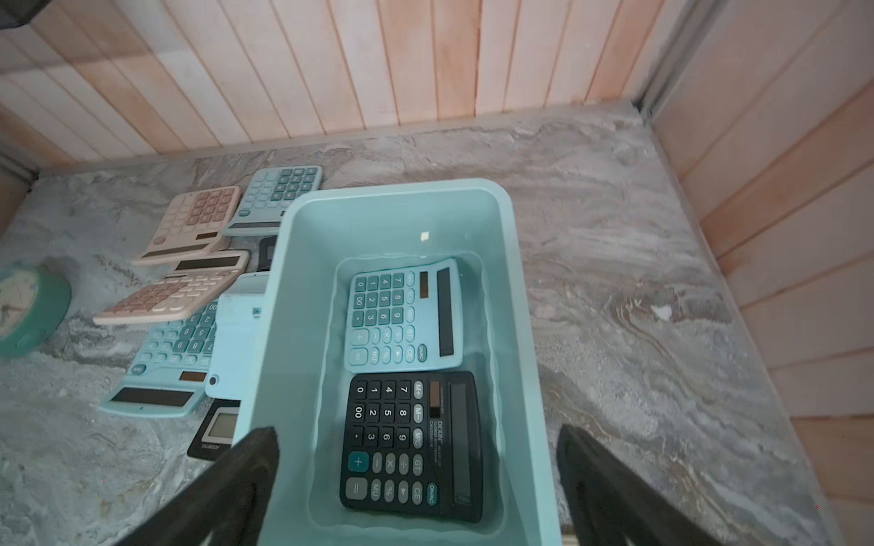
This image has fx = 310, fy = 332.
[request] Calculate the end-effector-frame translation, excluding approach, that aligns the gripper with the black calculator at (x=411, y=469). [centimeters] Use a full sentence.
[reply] The alignment correction needed for the black calculator at (x=411, y=469) in the gripper's frame is 1.0 cm to the left and 21.0 cm down.
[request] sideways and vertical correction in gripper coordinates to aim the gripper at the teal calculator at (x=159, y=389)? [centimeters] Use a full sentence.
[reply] Aligning the claw with the teal calculator at (x=159, y=389) in gripper coordinates takes 31.1 cm to the left and 19.4 cm down.
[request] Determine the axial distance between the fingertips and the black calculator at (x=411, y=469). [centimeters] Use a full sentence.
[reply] Along the tool axis, the black calculator at (x=411, y=469) sits beyond the tool tip by 12.4 cm.
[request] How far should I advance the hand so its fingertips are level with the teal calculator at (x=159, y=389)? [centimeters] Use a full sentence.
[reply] Projected onto the approach axis, the distance from the fingertips to the teal calculator at (x=159, y=389) comes to 20.0 cm.
